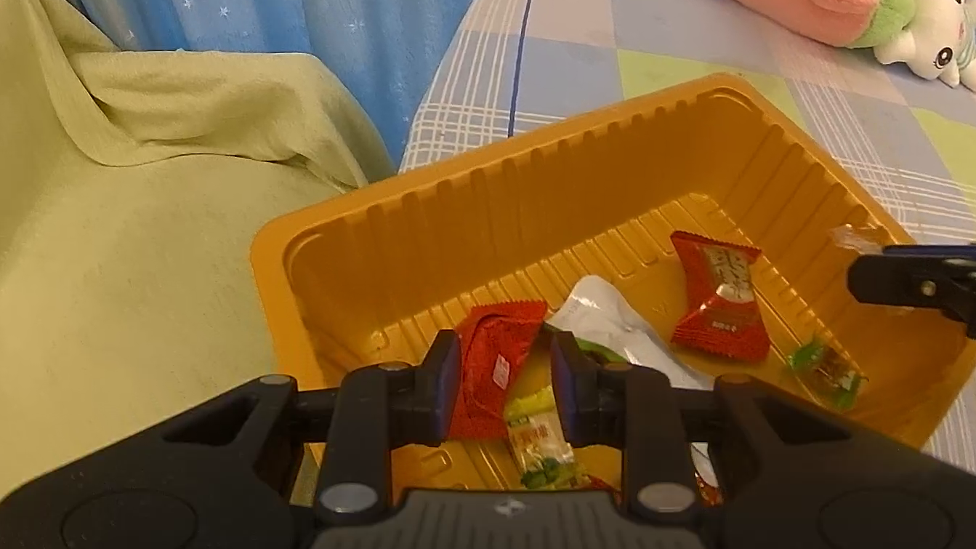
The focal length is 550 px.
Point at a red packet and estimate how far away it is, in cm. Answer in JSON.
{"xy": [487, 369], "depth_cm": 21.0}
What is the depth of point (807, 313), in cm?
26.4
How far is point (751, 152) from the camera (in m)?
0.28
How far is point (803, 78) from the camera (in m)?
0.41
